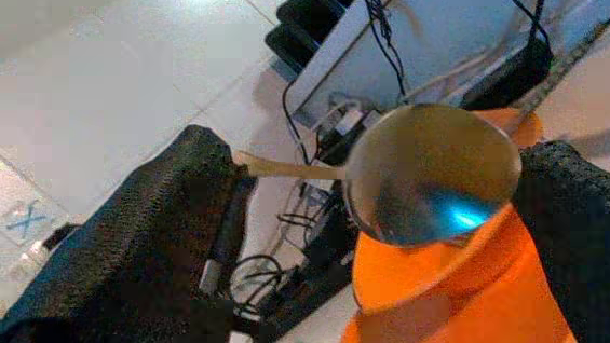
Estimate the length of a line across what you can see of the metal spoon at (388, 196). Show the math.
Physical span: about 2.9 cm
Edges: (369, 127), (402, 246)
Apparent span = sqrt((402 - 369)^2 + (246 - 127)^2) = 123 px
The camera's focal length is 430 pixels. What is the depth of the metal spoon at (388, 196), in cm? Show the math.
Distance from the camera = focal length * physical span / apparent span = 430 * 2.9 / 123 = 10.1 cm
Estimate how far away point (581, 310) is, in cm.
7.6
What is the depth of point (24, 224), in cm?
65.9
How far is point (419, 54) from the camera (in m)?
0.62
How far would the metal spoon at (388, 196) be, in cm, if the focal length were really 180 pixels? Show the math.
Distance from the camera = focal length * physical span / apparent span = 180 * 2.9 / 123 = 4.2 cm
